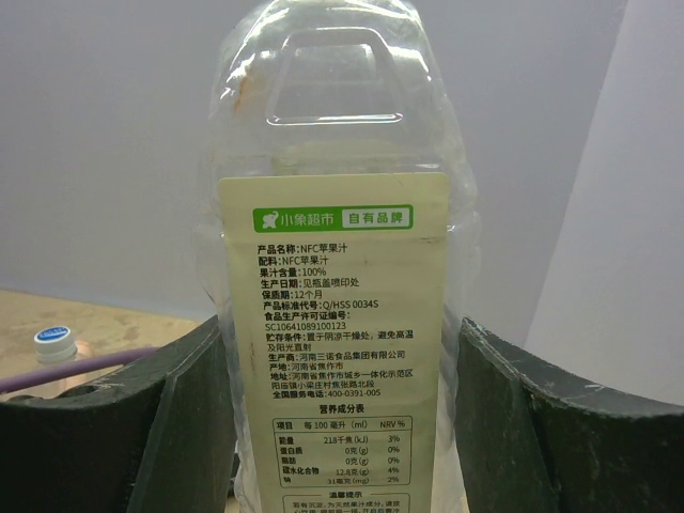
Find out if pixel x=24, y=103 is farther than 40 cm from the camera
1. No
2. Yes

2. Yes

Quick one: depth of pixel x=300, y=295?
1. 4.9 cm
2. 9.8 cm

2. 9.8 cm

What depth does the camera see pixel x=299, y=481 at?
1. 11.5 cm
2. 24.9 cm

1. 11.5 cm

If you measured from the camera, would pixel x=343, y=188 or pixel x=483, y=41 be closer?
1. pixel x=483, y=41
2. pixel x=343, y=188

2. pixel x=343, y=188

